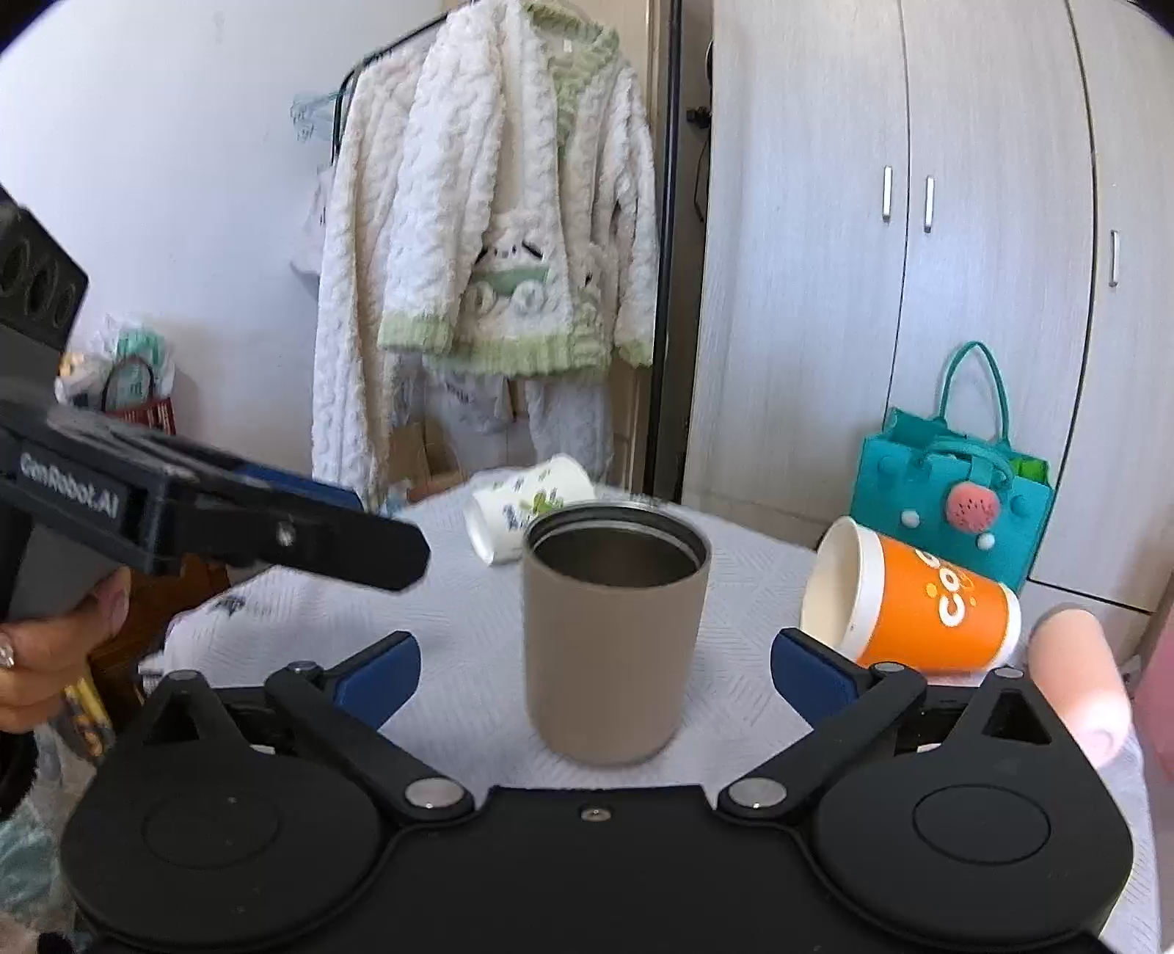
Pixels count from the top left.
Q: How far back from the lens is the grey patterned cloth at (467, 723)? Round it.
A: around 10 inches
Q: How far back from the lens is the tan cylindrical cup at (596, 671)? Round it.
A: around 8 inches
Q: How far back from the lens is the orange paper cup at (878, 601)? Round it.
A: around 10 inches
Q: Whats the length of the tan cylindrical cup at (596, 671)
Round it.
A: around 5 inches
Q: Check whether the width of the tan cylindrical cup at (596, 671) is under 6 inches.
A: yes
